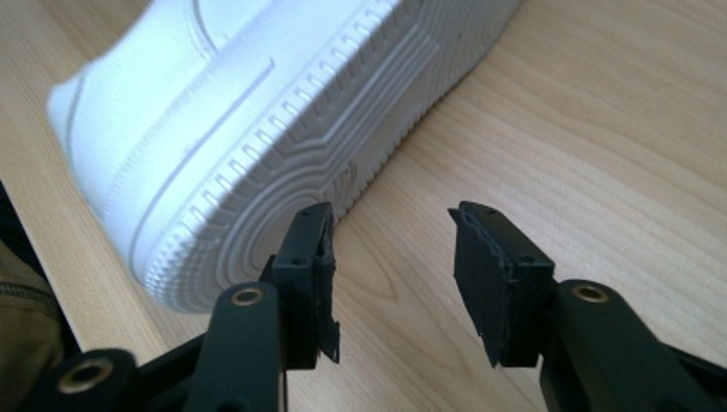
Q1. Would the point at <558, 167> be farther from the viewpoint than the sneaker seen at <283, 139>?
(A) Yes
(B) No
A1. (A) Yes

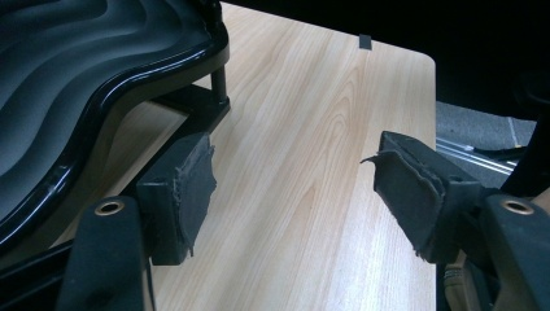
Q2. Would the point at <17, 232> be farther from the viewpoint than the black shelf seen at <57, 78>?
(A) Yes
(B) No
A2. (B) No

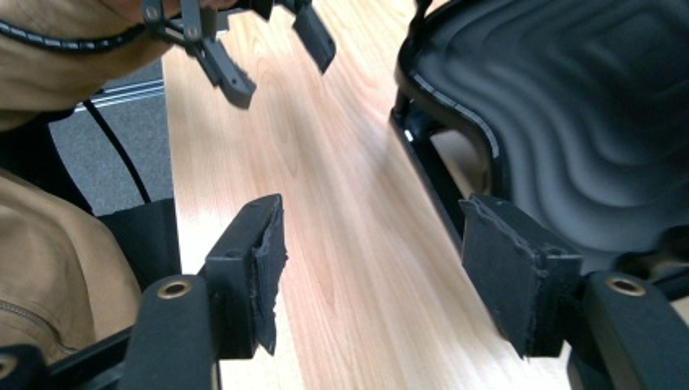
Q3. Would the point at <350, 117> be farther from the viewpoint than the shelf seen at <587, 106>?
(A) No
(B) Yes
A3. (B) Yes

